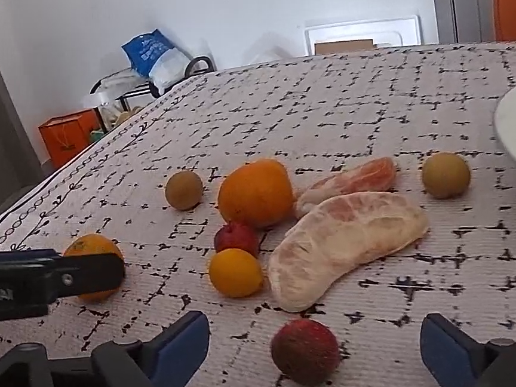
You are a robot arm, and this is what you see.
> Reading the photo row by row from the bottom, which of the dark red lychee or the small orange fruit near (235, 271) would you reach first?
the dark red lychee
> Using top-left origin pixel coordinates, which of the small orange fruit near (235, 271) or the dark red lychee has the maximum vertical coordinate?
the dark red lychee
